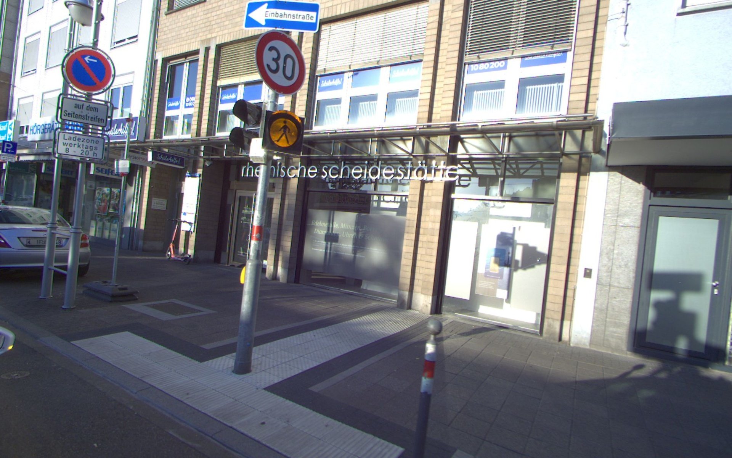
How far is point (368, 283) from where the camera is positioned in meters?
9.83

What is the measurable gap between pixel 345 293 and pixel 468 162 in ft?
13.2

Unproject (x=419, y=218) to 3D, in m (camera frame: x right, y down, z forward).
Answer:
(1.05, -0.40, 7.64)

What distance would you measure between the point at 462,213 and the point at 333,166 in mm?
3848

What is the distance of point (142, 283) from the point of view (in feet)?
25.4

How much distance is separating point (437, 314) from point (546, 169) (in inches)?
145

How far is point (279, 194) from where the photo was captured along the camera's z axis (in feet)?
31.1

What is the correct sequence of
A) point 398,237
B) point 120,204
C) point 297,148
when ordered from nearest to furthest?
point 297,148
point 398,237
point 120,204

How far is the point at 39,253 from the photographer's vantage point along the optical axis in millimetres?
6664

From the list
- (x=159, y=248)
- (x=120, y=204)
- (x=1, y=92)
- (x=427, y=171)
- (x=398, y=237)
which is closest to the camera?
(x=427, y=171)

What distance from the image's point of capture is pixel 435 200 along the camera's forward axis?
734cm

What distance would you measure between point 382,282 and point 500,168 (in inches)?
141

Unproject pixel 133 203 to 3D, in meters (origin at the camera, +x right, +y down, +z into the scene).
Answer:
(-7.90, -1.15, 12.67)

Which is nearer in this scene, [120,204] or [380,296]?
[380,296]

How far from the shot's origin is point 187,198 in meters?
11.3

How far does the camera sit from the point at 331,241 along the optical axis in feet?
29.6

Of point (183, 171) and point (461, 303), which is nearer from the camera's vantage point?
point (461, 303)

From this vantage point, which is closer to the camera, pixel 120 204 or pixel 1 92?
pixel 120 204

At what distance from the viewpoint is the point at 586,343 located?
19.4 ft

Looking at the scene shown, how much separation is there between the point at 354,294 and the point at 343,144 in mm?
3406

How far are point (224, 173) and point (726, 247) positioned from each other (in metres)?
11.7

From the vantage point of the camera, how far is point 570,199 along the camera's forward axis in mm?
6168

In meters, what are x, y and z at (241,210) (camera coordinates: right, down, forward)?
(-4.19, -0.90, 12.48)
